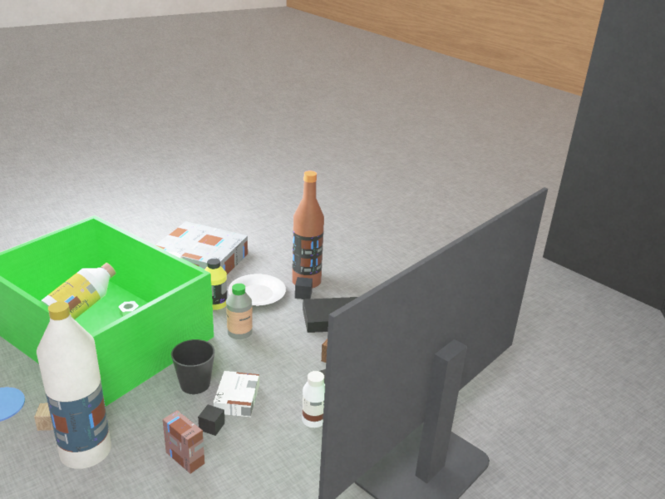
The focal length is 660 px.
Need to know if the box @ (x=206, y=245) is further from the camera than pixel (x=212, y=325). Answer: yes
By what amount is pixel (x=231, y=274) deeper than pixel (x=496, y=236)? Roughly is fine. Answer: around 2 ft
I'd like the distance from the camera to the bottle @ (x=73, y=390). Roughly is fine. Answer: around 3 ft
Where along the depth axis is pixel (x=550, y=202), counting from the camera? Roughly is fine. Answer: around 7 ft
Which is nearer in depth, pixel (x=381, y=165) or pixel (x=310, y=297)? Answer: pixel (x=310, y=297)
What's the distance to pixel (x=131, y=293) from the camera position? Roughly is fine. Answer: around 5 ft
